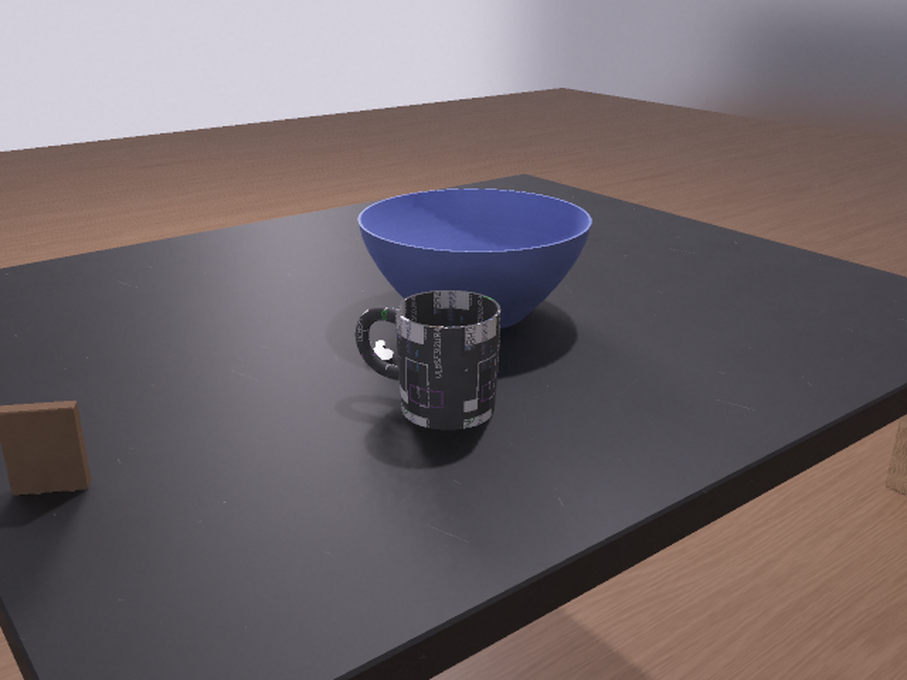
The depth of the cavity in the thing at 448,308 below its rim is 7.2 centimeters.
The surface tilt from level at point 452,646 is 90°.
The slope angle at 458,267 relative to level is 73°.
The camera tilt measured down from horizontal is 23°.
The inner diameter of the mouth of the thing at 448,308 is 6.6 centimeters.
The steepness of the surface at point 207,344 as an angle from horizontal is 0°.
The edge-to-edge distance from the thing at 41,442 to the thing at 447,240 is 27.1 centimeters.
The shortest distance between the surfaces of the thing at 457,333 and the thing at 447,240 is 5.4 centimeters.
